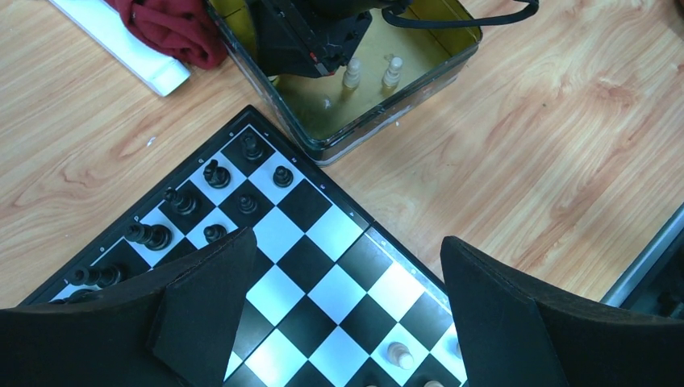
1. Looking at the gripper, is the red cloth near (172, 24) off to its left or its right? Reply in plain English.
Left.
2. If the end effector travels 4 inches straight along where it's pointed, does it stop short of the red cloth near (172, 24)?
yes
3. Is 3 inches more than the distance from the fingertips to the black chessmen near (150, 235)?
no
4. How far would my fingertips travel in a straight line to get to the pawn near (393, 76), in inches? No need to be exact. Reply in plain English.
I'd put it at 8 inches.
